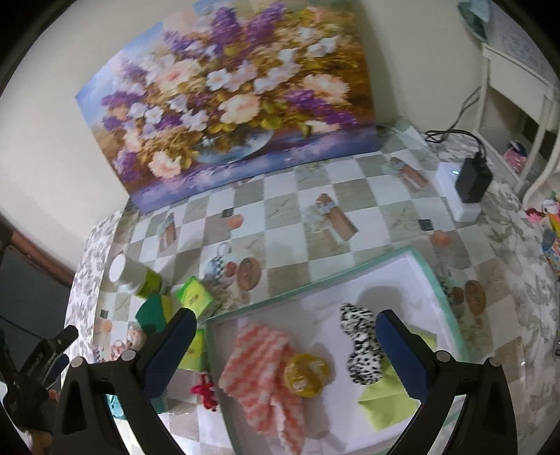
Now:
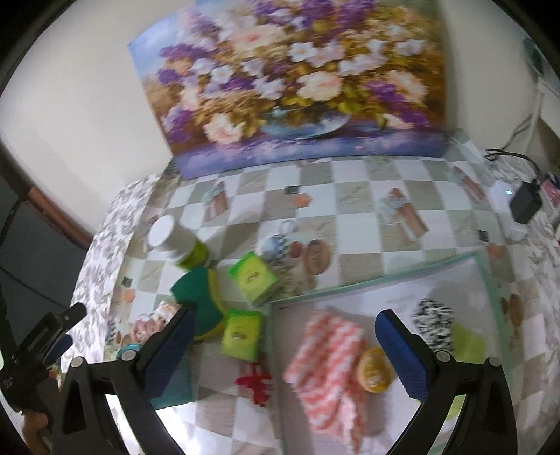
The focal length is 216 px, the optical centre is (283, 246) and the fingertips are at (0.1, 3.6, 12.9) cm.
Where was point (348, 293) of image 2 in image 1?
[274, 304]
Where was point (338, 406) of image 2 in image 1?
[271, 409]
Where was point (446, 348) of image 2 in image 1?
[367, 352]
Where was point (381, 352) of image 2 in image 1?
[308, 358]
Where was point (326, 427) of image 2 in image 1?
[262, 429]
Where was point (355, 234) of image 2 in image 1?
[282, 247]
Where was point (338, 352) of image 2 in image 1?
[264, 360]
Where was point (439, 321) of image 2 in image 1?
[357, 326]
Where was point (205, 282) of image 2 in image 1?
[160, 307]
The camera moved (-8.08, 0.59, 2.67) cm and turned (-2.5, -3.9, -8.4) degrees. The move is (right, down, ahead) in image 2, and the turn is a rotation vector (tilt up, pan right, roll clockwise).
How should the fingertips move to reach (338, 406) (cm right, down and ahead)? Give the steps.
Same point in image 1: (271, 409)
Lens distortion: too large to triangulate
Estimated depth ≈ 16.2 cm
Right of the camera ≈ 5.4 cm
Down from the camera ≈ 15.5 cm
Offset = (right, down, depth) - fingertips = (5.4, 15.5, 16.2) - (0.1, 3.6, 12.9) = (5.3, 11.9, 3.3) cm
If I closed now, would that point be between the fingertips? no
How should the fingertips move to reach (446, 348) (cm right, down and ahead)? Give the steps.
Same point in image 1: (367, 352)
Lens distortion: too large to triangulate
Estimated depth ≈ 14.7 cm
Right of the camera ≈ 15.8 cm
Down from the camera ≈ 9.9 cm
Offset = (right, down, depth) - fingertips = (15.8, 9.9, 14.7) - (0.1, 3.6, 12.9) = (15.7, 6.3, 1.8) cm
If I closed now, would that point be between the fingertips? no
